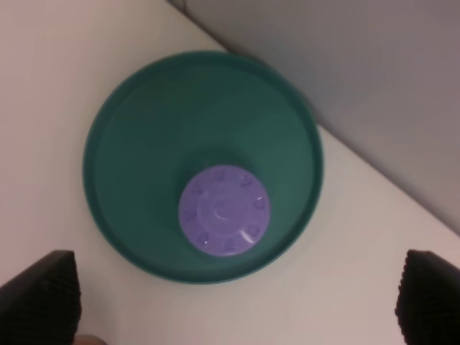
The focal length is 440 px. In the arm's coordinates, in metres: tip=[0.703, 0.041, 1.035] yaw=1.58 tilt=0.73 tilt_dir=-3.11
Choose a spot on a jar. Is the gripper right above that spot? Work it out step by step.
Jar: at (223, 210)
Spot straight below the gripper: (231, 310)
Error right in the picture ≈ -0.006 m
Error up in the picture ≈ 0.082 m
Picture right, in the arm's axes = (cos(yaw), sin(yaw)) = (cos(1.58), sin(1.58)) = (-0.009, 1.000)
Picture up, in the arm's axes = (-sin(yaw), cos(yaw)) = (-1.000, -0.009)
Move = error right * picture right + error up * picture up = -0.006 * (-0.009, 1.000) + 0.082 * (-1.000, -0.009) = (-0.082, -0.007) m
Goal = tip + move = (0.703, 0.041) + (-0.082, -0.007) = (0.621, 0.034) m
Distance to move = sqrt((-0.082)^2 + (-0.007)^2) = 0.082 m
Lined up (within 0.02 m)? 0.082 >= 0.02, so no
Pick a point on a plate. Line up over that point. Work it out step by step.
Plate: at (137, 144)
Spot straight below the gripper: (231, 310)
Error right in the picture ≈ -0.089 m
Error up in the picture ≈ 0.152 m
Picture right, in the arm's axes = (cos(yaw), sin(yaw)) = (cos(1.58), sin(1.58)) = (-0.009, 1.000)
Picture up, in the arm's axes = (-sin(yaw), cos(yaw)) = (-1.000, -0.009)
Move = error right * picture right + error up * picture up = -0.089 * (-0.009, 1.000) + 0.152 * (-1.000, -0.009) = (-0.151, -0.090) m
Goal = tip + move = (0.703, 0.041) + (-0.151, -0.090) = (0.552, -0.049) m
Distance to move = sqrt((-0.151)^2 + (-0.090)^2) = 0.176 m
Lined up before moving (within 0.02 m)? 0.176 >= 0.02, so no
